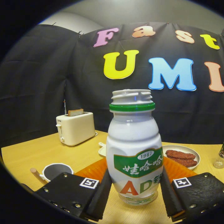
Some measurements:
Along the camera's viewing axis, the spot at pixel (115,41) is 80 cm out.
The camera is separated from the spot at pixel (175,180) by 5 cm.
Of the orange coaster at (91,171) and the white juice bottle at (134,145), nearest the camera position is the white juice bottle.
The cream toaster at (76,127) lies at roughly 56 cm from the camera.
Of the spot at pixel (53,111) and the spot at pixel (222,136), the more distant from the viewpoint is the spot at pixel (53,111).
